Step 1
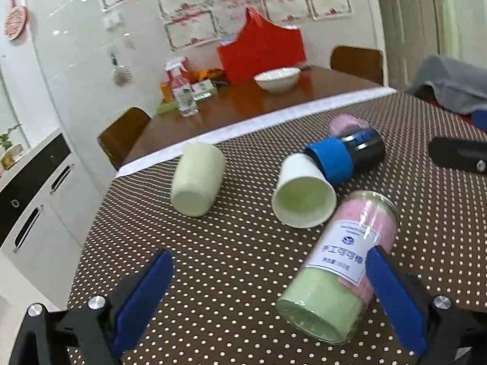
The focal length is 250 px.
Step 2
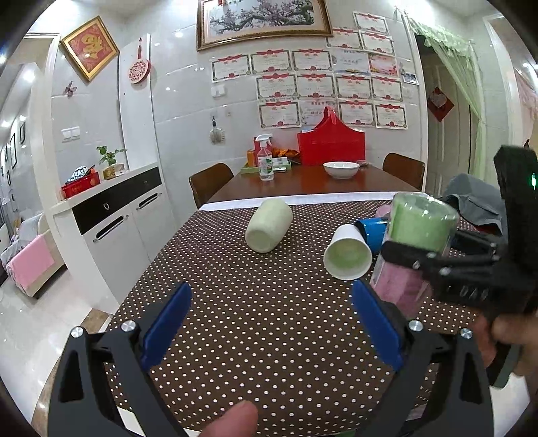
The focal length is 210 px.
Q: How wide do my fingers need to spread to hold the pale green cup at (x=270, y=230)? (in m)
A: Something like 0.073 m.
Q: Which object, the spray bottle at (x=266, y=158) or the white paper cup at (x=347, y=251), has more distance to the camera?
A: The spray bottle is further.
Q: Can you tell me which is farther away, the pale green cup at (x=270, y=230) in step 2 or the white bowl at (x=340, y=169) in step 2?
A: My answer is the white bowl.
